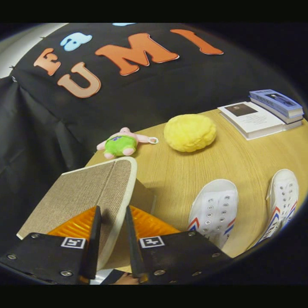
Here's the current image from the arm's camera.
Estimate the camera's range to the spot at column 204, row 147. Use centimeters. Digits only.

39.6

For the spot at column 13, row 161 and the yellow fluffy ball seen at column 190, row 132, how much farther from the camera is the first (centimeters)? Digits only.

19.9

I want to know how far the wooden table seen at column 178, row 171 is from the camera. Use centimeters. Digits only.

36.8

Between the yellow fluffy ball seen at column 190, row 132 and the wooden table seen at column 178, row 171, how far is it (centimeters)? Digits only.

11.7

